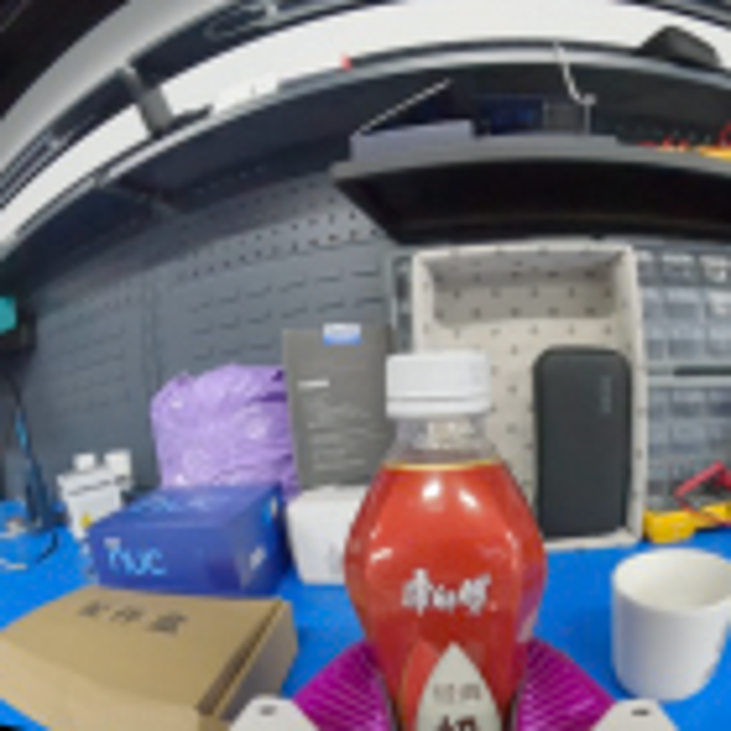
the blue box near [190, 540] z-depth = 38.9cm
the purple bag near [221, 420] z distance from camera = 58.8cm
point [326, 279] distance to camera = 81.4cm
real distance the blue box near [190, 540] to point [295, 242] = 58.9cm
direct distance point [242, 164]–the purple bag near [221, 420] = 55.7cm
point [430, 540] compared to point [592, 503], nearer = point [430, 540]
distance camera to point [295, 242] = 83.1cm
